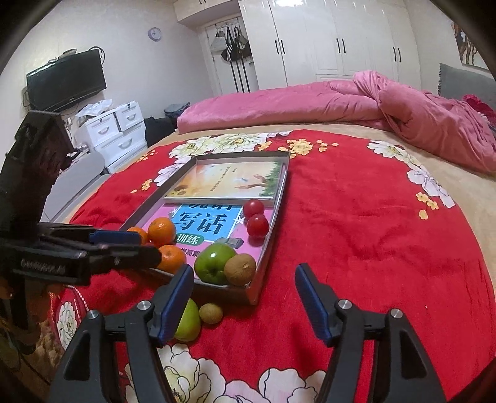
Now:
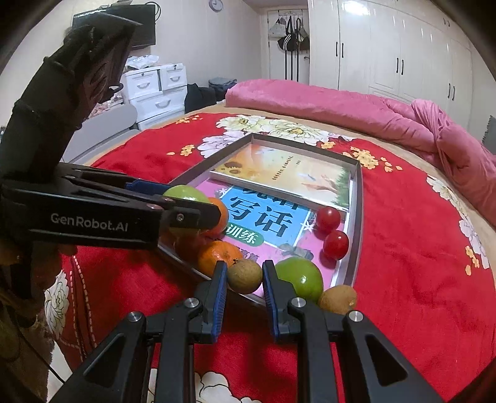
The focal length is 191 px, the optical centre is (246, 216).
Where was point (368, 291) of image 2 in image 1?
[295, 258]
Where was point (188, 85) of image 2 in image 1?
[145, 120]
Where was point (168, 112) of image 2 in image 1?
[132, 151]
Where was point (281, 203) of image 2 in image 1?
[218, 208]
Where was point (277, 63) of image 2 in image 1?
[225, 76]
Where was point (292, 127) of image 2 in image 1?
[234, 138]
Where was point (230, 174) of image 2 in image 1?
[178, 196]
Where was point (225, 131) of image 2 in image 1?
[176, 159]
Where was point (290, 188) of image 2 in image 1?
[225, 193]
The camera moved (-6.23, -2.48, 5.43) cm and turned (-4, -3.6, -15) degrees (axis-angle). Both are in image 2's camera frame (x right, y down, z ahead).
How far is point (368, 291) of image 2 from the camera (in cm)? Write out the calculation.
Same point in image 1: (295, 258)
Lens distortion: too large to triangulate
Depth by eye ≈ 14.3 cm
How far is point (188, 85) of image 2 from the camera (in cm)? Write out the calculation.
Same point in image 1: (145, 120)
Lens distortion: too large to triangulate
Depth by eye ≈ 134.1 cm
